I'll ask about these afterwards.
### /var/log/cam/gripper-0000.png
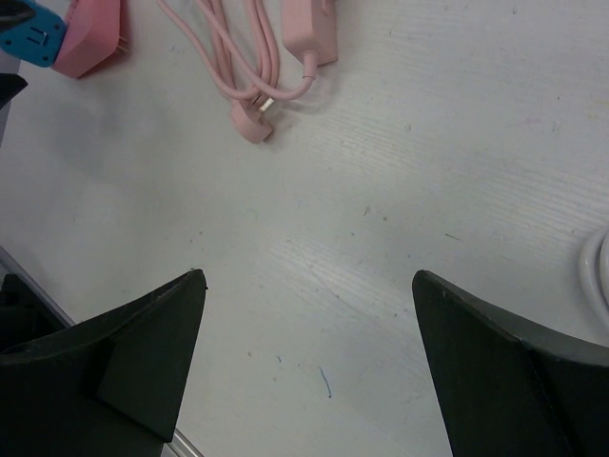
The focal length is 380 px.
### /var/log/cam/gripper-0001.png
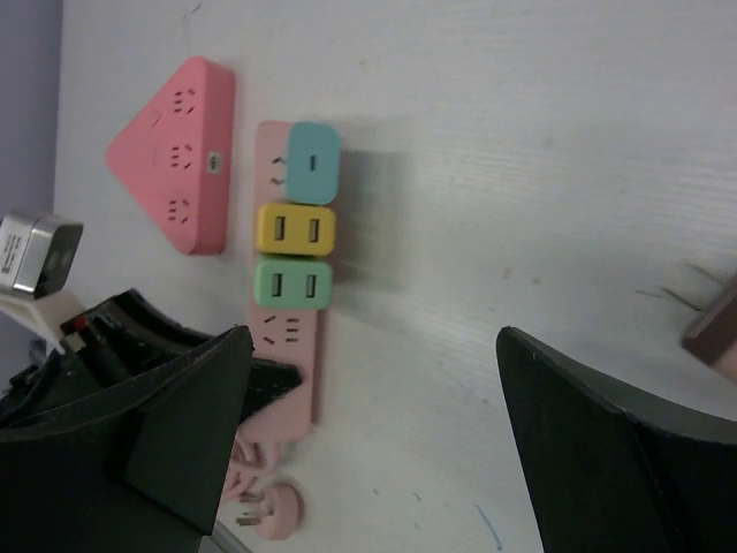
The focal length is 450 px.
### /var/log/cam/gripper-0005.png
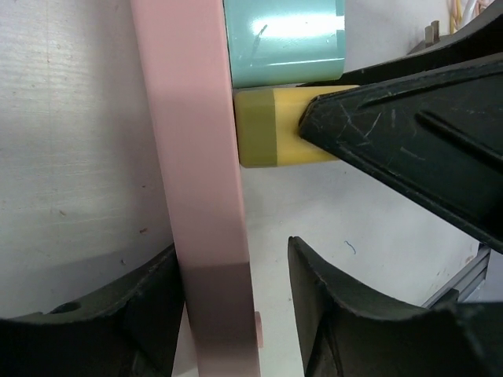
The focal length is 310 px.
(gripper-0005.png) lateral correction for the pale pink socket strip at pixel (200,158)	Left.
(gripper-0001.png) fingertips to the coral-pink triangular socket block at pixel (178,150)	277 mm.
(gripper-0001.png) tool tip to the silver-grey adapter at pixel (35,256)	188 mm.
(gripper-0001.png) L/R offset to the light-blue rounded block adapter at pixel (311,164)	Left by 34 mm.
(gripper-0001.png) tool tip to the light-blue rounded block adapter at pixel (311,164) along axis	118 mm.
